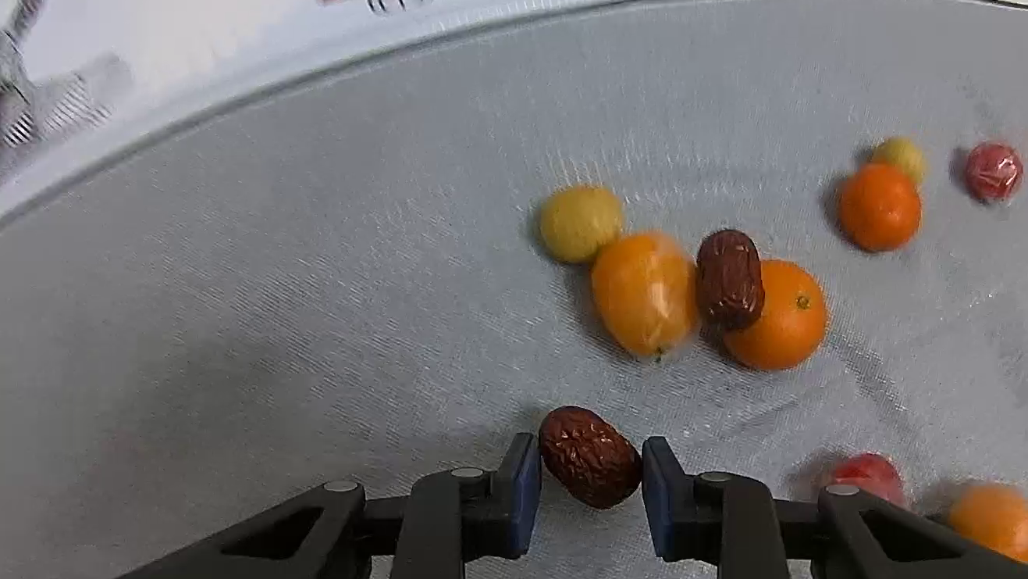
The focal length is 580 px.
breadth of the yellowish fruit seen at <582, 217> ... 2.9 centimetres
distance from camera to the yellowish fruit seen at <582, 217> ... 19.2 centimetres
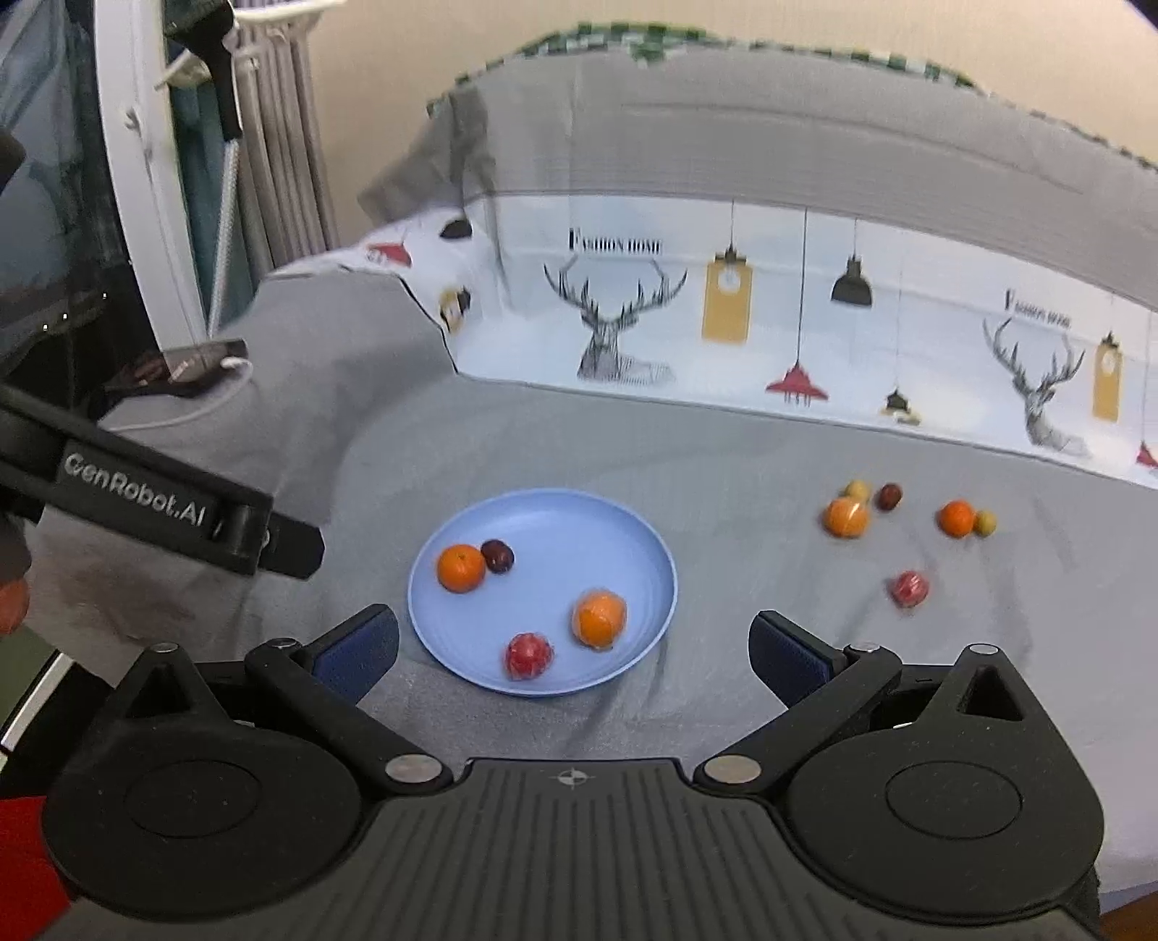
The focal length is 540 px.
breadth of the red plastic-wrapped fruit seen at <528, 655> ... 3.3 centimetres
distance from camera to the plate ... 44.9 centimetres
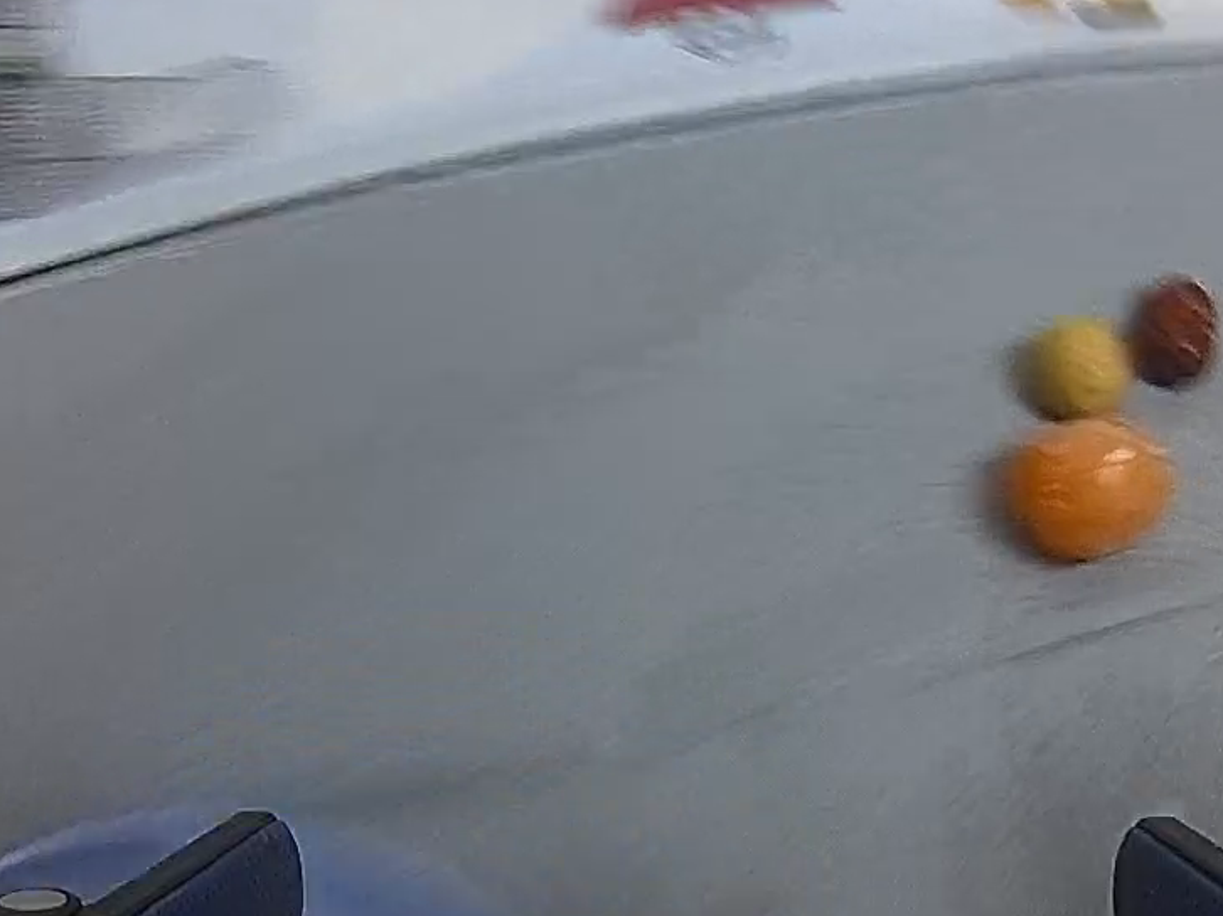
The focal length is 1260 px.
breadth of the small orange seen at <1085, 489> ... 4.0 centimetres
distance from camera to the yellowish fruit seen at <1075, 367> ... 32.0 centimetres
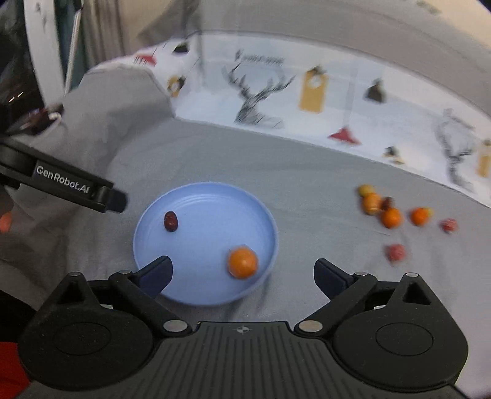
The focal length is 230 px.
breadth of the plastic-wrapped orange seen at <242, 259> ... 3.6 centimetres
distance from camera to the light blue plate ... 34.8 centimetres
